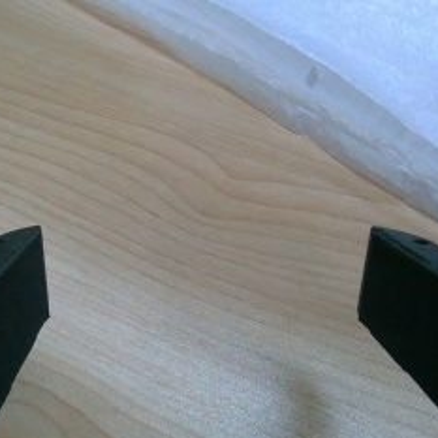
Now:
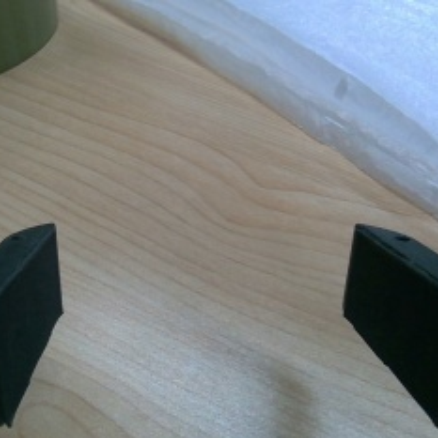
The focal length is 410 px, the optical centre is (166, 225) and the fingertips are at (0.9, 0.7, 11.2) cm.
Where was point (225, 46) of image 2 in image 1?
[197, 40]
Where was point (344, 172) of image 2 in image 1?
[316, 160]
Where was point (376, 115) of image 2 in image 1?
[347, 102]
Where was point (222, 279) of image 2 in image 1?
[194, 271]
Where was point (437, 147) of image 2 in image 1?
[406, 132]
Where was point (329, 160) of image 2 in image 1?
[301, 149]
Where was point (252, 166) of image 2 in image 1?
[225, 158]
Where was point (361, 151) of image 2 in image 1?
[333, 139]
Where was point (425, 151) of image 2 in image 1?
[395, 136]
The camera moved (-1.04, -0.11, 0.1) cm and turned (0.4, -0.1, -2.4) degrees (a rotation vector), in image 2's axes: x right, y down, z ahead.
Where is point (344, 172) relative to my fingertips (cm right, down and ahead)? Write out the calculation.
Match in image 1: (316, 160)
Lens distortion: small
Corrected for the turn = (316, 160) rotated by (-0.4, 0.1, 2.4) degrees = (319, 169)
Parallax in x = 319 - 344 = -25 px
Pixels from centre = 319 - 166 = 153 px
Depth = (focal length * move right - pixels from centre * move ahead) / parallax = (410 * (-1.04) - 153 * 0.1) / (-25) = (-426.4 - 15.3) / (-25) = -441.7 / (-25) = 17.7 cm
Right of the camera = (x - centre x) * depth / focal length = (344 - 166) * 17.7 / 410 = 7.7 cm
Down from the camera = (y - centre y) * depth / focal length = (172 - 225) * 17.7 / 410 = -2.3 cm
From the fingertips = (right, down, depth) - fingertips = (7.7, -2.3, 17.7) - (0.9, 0.7, 11.2) = (6.8, -3.0, 6.5) cm
If I closed now, would that point be between the fingertips? no
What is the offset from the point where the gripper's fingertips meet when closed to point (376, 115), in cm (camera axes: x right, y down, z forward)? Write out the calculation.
Match in image 1: (347, 102)
Lens distortion: small
Corrected for the turn = (347, 102) rotated by (-0.4, 0.1, 2.4) degrees = (352, 113)
Parallax in x = 352 - 376 = -24 px
Pixels from centre = 352 - 166 = 186 px
Depth = (focal length * move right - pixels from centre * move ahead) / parallax = (410 * (-1.04) - 186 * 0.1) / (-24) = (-426.4 - 18.6) / (-24) = -445 / (-24) = 18.5 cm
Right of the camera = (x - centre x) * depth / focal length = (376 - 166) * 18.5 / 410 = 9.5 cm
Down from the camera = (y - centre y) * depth / focal length = (115 - 225) * 18.5 / 410 = -5.0 cm
From the fingertips = (right, down, depth) - fingertips = (9.5, -5.0, 18.5) - (0.9, 0.7, 11.2) = (8.6, -5.7, 7.3) cm
If I closed now, would that point be between the fingertips? no
